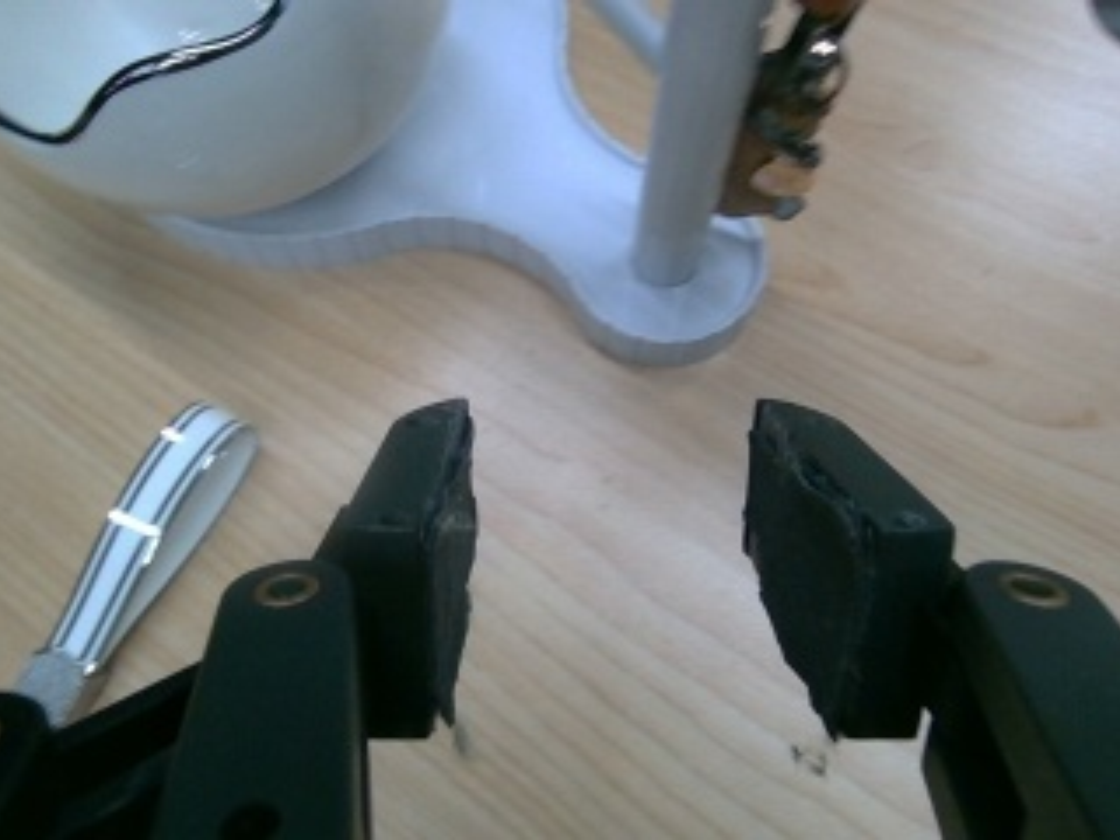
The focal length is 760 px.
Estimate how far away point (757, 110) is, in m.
0.16
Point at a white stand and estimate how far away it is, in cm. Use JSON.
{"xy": [498, 180], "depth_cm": 23.2}
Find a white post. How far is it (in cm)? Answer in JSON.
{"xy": [694, 50], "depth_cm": 14.4}
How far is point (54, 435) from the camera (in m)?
0.22
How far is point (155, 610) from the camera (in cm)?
20.2
